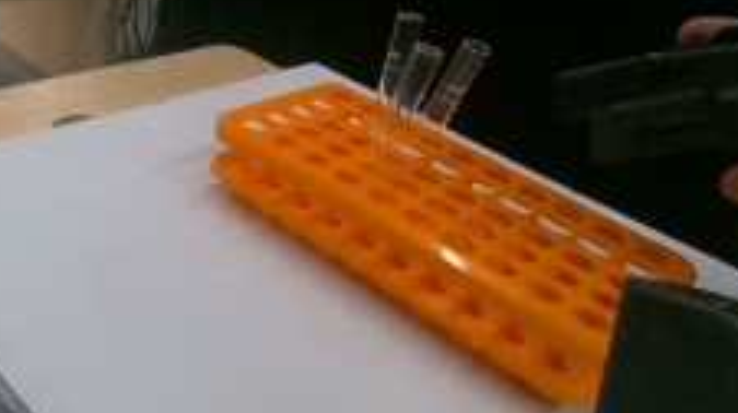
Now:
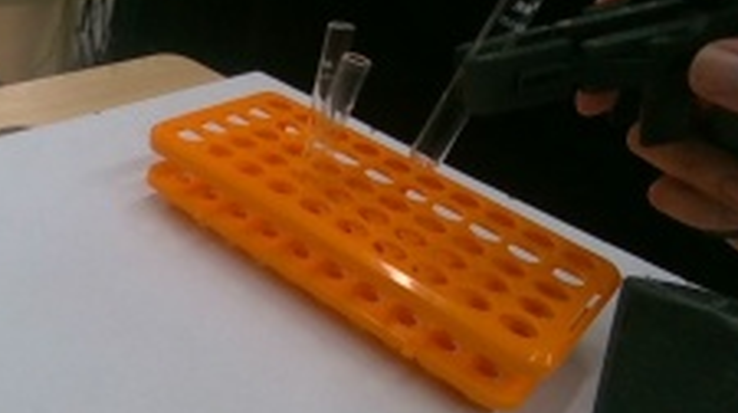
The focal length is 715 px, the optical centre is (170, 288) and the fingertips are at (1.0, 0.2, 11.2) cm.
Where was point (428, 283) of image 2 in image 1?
[497, 274]
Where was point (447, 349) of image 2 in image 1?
[516, 341]
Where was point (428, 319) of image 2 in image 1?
[496, 311]
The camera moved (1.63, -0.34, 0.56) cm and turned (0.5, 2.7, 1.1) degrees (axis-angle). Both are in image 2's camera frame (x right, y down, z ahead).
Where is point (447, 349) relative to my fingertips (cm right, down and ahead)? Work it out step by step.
Same point in image 1: (516, 341)
Lens distortion: small
With the camera's turn undone = (516, 341) rotated by (-0.5, -2.7, -1.1) degrees = (477, 340)
Parallax in x = 477 - 447 = 30 px
Pixels from centre = 477 - 170 = 307 px
Depth = (focal length * move right - pixels from centre * move ahead) / parallax = (715 * 1.63 - 307 * 0.56) / 30 = (1165.45 - 171.92) / 30 = 993.53 / 30 = 33.1 cm
Right of the camera = (x - centre x) * depth / focal length = (447 - 170) * 33.1 / 715 = 12.8 cm
Down from the camera = (y - centre y) * depth / focal length = (349 - 288) * 33.1 / 715 = 2.8 cm
From the fingertips = (right, down, depth) - fingertips = (12.8, 2.8, 33.1) - (1.0, 0.2, 11.2) = (11.8, 2.6, 21.9) cm
Between the fingers? no
